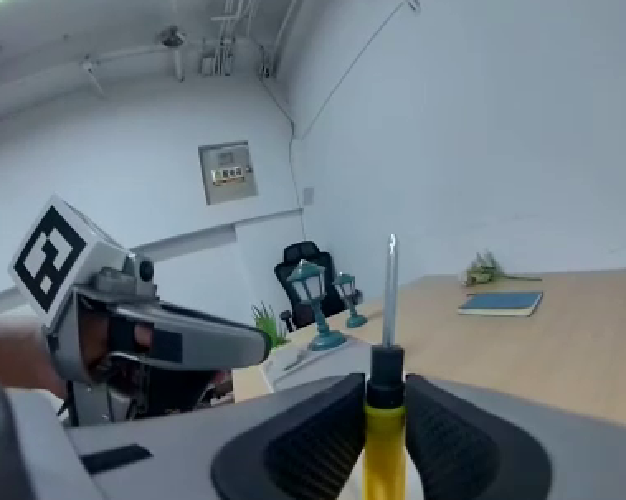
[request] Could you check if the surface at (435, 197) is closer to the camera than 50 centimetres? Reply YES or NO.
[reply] NO.
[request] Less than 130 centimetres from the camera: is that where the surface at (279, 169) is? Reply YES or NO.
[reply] NO.
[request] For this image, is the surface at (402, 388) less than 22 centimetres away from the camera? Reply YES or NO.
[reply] YES.
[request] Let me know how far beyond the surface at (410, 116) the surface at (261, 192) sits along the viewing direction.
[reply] 138.3 centimetres.
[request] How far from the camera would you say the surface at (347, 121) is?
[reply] 158.9 centimetres.
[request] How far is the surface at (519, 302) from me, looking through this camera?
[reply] 48.6 centimetres.
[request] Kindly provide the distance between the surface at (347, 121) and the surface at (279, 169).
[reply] 108.2 centimetres.
